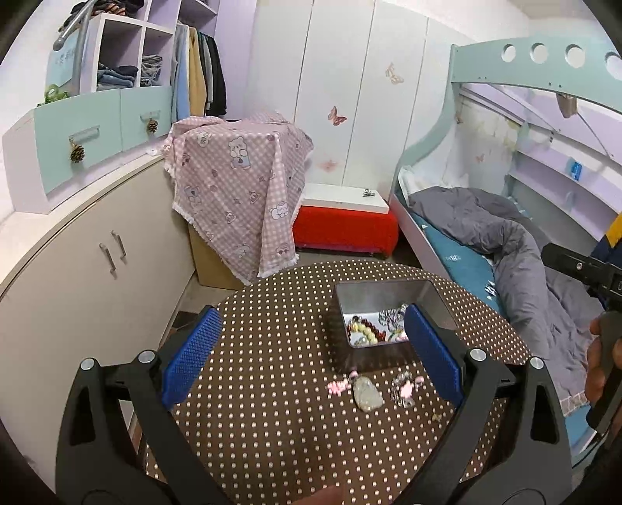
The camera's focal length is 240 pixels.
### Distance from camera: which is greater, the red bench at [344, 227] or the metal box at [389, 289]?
The red bench is further.

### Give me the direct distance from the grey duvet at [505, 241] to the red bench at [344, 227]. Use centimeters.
Best guess: 94.6 cm.

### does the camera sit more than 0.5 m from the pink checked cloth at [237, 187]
Yes

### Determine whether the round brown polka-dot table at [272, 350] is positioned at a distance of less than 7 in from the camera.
No

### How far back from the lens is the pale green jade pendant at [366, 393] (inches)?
Close to 8.7 in.

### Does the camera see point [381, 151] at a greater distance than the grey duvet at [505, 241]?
Yes

